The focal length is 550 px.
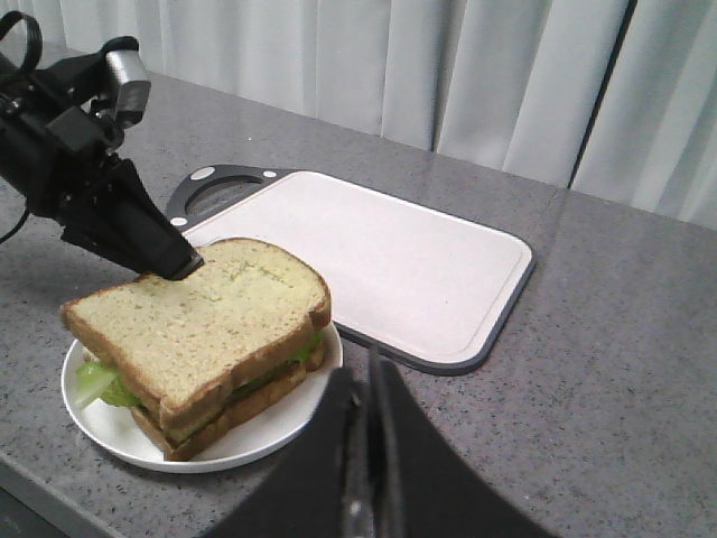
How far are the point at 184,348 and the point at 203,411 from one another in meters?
0.044

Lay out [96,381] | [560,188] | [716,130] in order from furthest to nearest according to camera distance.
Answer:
[560,188]
[716,130]
[96,381]

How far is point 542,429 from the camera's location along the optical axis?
38.1cm

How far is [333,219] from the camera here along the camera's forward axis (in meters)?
0.594

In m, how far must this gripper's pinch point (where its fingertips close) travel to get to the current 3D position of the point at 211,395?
0.198

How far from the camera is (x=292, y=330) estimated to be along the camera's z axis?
340 millimetres

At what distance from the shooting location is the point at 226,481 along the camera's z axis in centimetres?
32.4

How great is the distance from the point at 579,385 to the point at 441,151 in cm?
45.9

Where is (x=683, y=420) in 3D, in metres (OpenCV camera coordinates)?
(0.237, 0.119, 0.401)

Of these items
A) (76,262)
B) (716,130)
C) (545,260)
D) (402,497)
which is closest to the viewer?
(402,497)

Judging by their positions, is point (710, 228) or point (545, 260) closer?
point (545, 260)

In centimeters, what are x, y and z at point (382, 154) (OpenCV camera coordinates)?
(3.9, -14.5, 78.4)

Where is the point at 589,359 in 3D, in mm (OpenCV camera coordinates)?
(190, 83, 449)

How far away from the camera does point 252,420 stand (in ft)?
1.171

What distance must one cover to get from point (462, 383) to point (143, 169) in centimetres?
46.2

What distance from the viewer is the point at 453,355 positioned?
0.425m

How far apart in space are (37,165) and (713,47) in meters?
0.663

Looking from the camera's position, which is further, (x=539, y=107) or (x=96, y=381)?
(x=539, y=107)

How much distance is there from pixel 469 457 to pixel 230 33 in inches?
30.58

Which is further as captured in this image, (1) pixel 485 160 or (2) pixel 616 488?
(1) pixel 485 160

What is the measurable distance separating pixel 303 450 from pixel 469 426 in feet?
1.051

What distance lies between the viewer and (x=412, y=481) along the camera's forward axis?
0.072m

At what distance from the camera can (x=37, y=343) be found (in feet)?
1.334

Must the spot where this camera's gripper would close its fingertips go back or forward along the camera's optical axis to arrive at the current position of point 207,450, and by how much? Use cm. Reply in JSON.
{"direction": "forward", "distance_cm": 21.8}

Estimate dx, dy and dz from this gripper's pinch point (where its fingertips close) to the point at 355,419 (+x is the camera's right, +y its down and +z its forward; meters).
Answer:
(-0.003, -0.005, -0.026)

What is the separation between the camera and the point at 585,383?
1.389ft

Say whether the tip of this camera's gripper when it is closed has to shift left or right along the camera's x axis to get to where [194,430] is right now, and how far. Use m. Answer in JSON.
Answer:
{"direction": "left", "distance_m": 0.097}
